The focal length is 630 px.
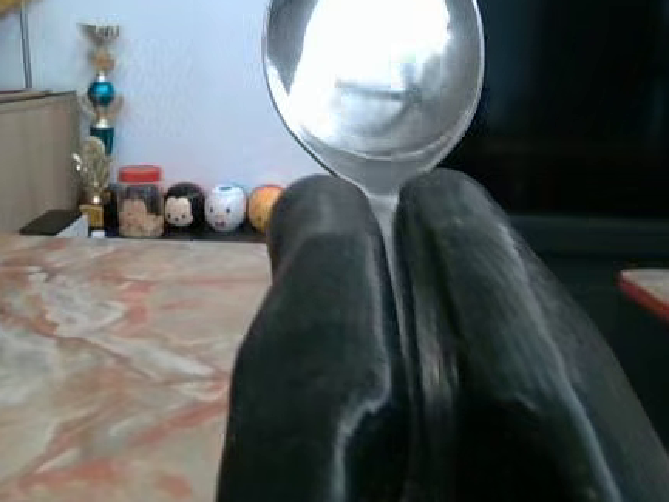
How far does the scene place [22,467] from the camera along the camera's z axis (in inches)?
15.74

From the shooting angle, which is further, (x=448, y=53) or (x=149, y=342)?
(x=149, y=342)

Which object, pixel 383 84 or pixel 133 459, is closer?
pixel 383 84

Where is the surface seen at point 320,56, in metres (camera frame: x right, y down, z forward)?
(-0.002, -0.035, 0.110)

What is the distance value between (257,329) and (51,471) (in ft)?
1.307

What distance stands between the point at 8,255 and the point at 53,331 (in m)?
0.277

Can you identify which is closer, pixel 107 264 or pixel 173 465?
pixel 173 465

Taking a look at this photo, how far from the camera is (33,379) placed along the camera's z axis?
507 millimetres

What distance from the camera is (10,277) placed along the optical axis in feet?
2.401

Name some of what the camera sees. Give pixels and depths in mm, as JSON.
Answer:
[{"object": "spoon", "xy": [373, 33], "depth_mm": 111}]

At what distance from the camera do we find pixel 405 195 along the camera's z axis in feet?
0.304

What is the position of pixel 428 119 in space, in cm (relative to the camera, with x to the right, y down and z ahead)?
(1.7, -2.4, 11.3)

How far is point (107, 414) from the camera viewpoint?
0.462 meters

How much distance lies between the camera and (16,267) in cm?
76.3

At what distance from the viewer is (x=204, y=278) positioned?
756 mm

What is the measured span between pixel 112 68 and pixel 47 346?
3.691 feet

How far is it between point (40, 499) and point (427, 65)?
37.4 cm

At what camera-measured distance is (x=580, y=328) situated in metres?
0.067
